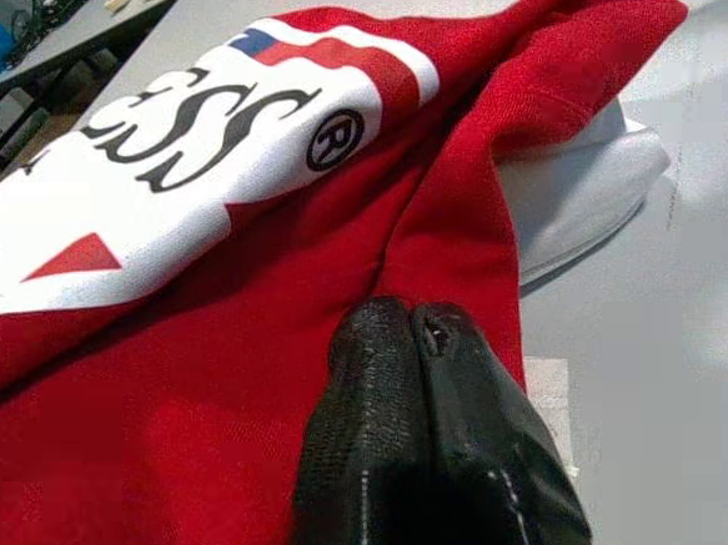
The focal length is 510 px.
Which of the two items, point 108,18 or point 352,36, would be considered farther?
point 108,18

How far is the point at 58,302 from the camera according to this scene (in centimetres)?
9.9

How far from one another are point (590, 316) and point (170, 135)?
5.25 inches

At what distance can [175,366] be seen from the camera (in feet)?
0.340

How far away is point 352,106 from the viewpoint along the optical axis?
11.2 cm

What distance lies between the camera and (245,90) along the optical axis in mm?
128

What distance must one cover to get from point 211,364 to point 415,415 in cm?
5.6

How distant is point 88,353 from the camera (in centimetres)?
10.5

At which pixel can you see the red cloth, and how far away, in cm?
(212, 405), 9.9 cm

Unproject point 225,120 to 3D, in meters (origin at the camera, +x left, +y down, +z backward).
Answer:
(0.033, -0.036, -0.121)

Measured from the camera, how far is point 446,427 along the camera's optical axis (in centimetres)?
6.1

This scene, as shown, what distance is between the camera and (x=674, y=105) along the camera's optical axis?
0.634 ft

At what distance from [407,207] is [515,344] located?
1.59 inches

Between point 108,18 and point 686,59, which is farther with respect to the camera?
point 108,18

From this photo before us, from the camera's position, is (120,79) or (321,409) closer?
(321,409)

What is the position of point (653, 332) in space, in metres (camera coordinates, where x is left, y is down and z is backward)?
(-0.086, 0.018, -0.148)

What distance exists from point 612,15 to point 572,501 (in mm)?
113

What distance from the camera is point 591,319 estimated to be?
159 millimetres
